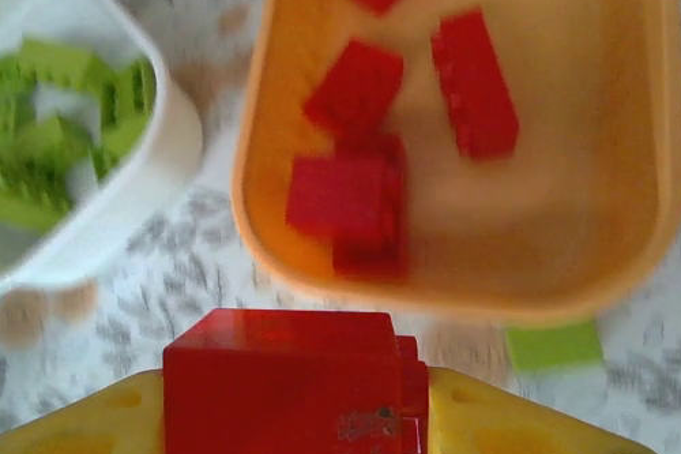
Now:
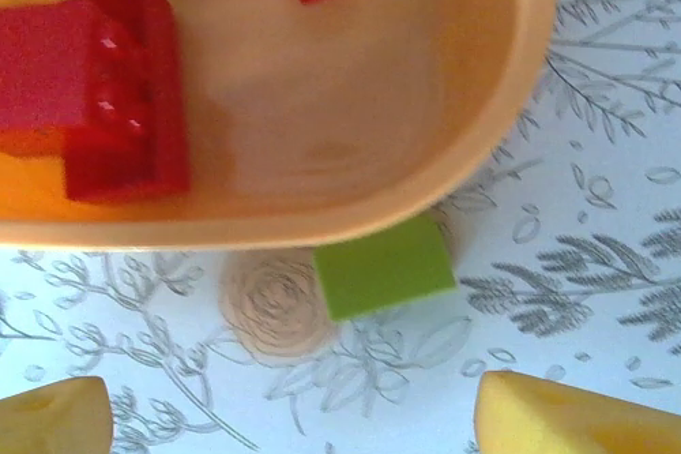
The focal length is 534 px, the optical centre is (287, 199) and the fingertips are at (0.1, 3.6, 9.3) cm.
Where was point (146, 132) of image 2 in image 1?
[390, 235]
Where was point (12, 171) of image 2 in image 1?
[311, 246]
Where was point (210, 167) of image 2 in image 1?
[420, 259]
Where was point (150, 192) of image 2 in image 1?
[388, 271]
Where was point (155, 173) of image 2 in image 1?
[398, 258]
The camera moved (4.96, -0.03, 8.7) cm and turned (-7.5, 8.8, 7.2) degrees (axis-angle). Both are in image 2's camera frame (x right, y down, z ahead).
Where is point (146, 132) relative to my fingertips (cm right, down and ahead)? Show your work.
Same point in image 1: (390, 235)
Lens distortion: small
Corrected for the turn = (390, 235) rotated by (7.5, -8.8, -7.2) degrees = (306, 157)
Parallax in x = 306 − 146 = 160 px
Pixels from centre = 306 − 287 = 19 px
Depth = (focal length × move right − pixels from centre × move ahead) ÷ parallax = (534 × 4.96 − 19 × 8.7) ÷ 160 = (2648.64 − 165.3) ÷ 160 = 2483.34 ÷ 160 = 15.5 cm
Right of the camera = (x − centre x) × depth ÷ focal length = (146 − 287) × 15.5 ÷ 534 = -4.1 cm
Down from the camera = (y − centre y) × depth ÷ focal length = (132 − 199) × 15.5 ÷ 534 = -1.9 cm
From the fingertips = (right, down, depth) − fingertips = (-4.1, -1.9, 15.5) − (0.1, 3.6, 9.3) = (-4.2, -5.5, 6.2) cm
Between the fingers? no
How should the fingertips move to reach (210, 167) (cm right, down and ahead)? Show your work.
Same point in image 1: (420, 259)
Lens distortion: small
Corrected for the turn = (420, 259) rotated by (7.5, -8.8, -7.2) degrees = (337, 177)
Parallax in x = 337 − 210 = 127 px
Pixels from centre = 337 − 287 = 50 px
Depth = (focal length × move right − pixels from centre × move ahead) ÷ parallax = (534 × 4.96 − 50 × 8.7) ÷ 127 = (2648.64 − 435) ÷ 127 = 2213.64 ÷ 127 = 17.4 cm
Right of the camera = (x − centre x) × depth ÷ focal length = (210 − 287) × 17.4 ÷ 534 = -2.5 cm
Down from the camera = (y − centre y) × depth ÷ focal length = (167 − 199) × 17.4 ÷ 534 = -1.0 cm
From the fingertips = (right, down, depth) − fingertips = (-2.5, -1.0, 17.4) − (0.1, 3.6, 9.3) = (-2.6, -4.6, 8.1) cm
Between the fingers? no
